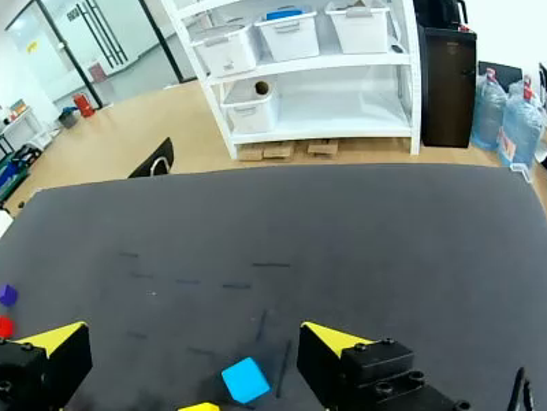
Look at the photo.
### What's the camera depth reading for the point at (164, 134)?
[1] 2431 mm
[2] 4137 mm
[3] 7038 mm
[1] 2431 mm

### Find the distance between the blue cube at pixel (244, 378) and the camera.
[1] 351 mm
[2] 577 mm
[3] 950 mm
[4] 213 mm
[4] 213 mm

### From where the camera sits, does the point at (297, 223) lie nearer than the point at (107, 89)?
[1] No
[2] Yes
[2] Yes

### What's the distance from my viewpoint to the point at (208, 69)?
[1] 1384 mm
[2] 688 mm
[1] 1384 mm

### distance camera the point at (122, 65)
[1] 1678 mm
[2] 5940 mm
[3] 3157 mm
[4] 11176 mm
[3] 3157 mm

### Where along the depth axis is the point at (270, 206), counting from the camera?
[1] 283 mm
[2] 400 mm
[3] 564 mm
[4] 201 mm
[2] 400 mm

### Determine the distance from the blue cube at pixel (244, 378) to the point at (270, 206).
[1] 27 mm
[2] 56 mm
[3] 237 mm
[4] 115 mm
[3] 237 mm

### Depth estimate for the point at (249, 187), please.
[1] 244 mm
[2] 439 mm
[2] 439 mm

